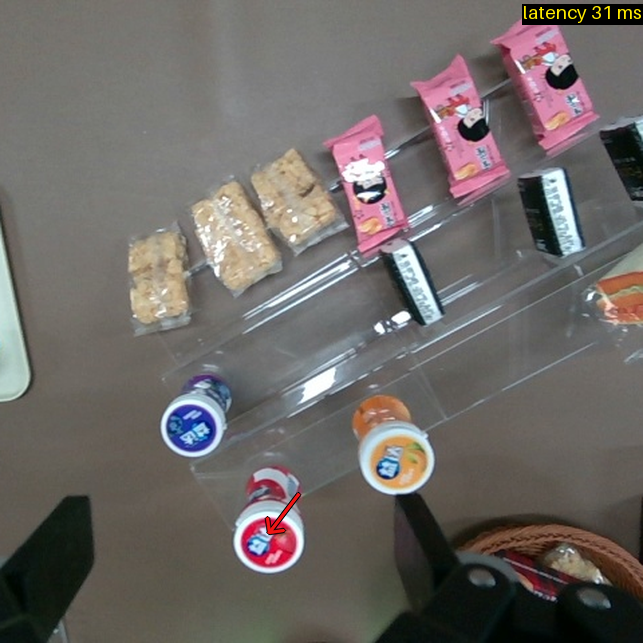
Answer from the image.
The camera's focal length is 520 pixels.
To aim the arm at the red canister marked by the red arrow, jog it zero centimetres to the right and fourteen centimetres down.
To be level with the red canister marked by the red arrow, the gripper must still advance twenty-three centimetres.
